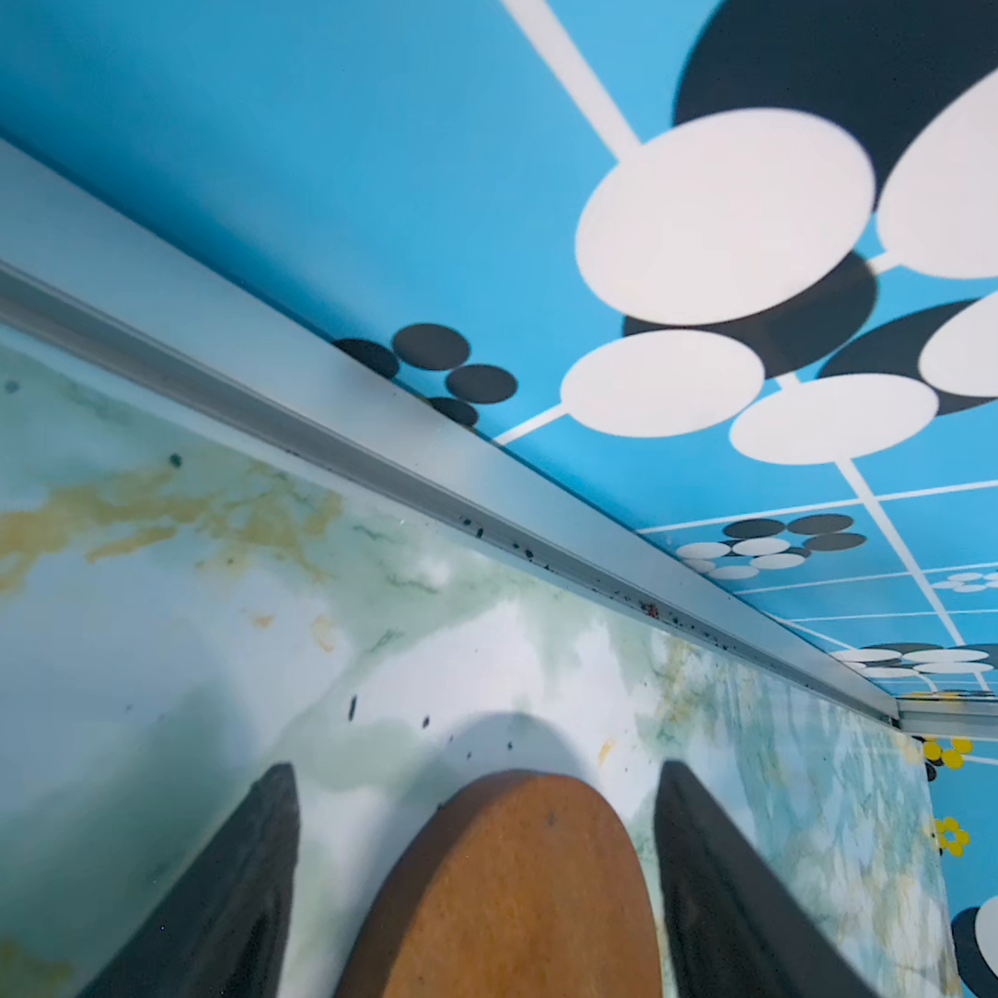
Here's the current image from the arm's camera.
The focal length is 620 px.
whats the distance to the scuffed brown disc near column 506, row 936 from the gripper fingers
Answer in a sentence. The scuffed brown disc near column 506, row 936 is located 5.4 cm from the end effector's fingertips.
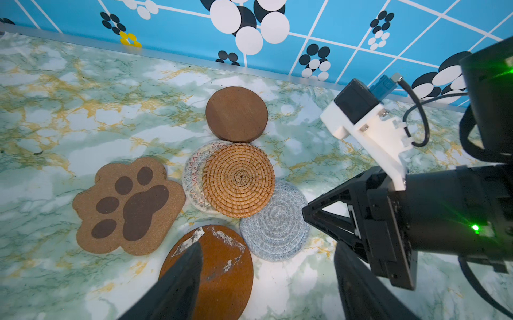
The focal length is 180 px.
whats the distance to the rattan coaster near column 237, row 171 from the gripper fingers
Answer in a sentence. The rattan coaster near column 237, row 171 is located 18.6 cm from the end effector's fingertips.
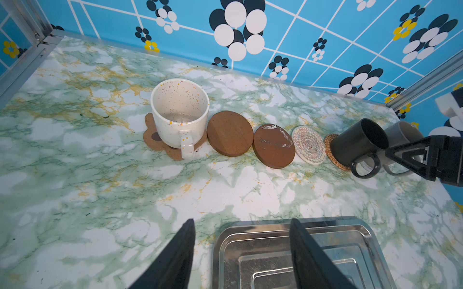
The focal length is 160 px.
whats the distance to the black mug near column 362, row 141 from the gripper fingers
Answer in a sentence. The black mug near column 362, row 141 is located 38.7 cm from the end effector's fingertips.
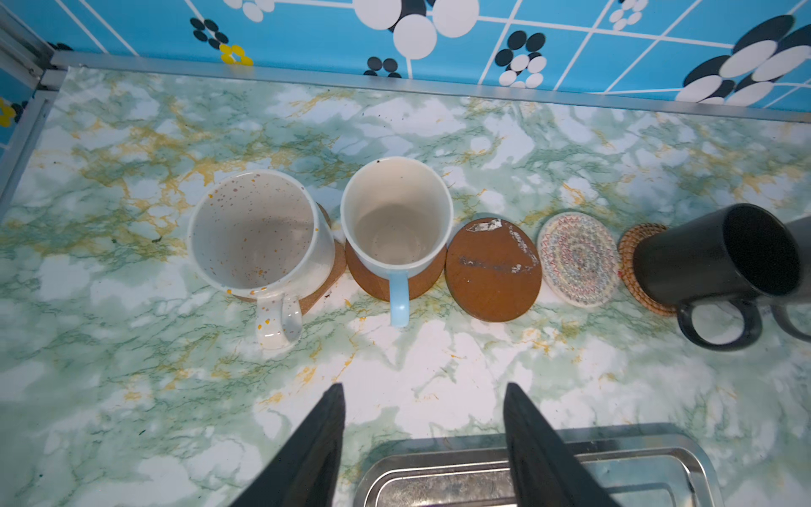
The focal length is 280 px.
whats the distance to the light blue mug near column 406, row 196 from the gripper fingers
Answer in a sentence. The light blue mug near column 406, row 196 is located 18.8 cm from the end effector's fingertips.
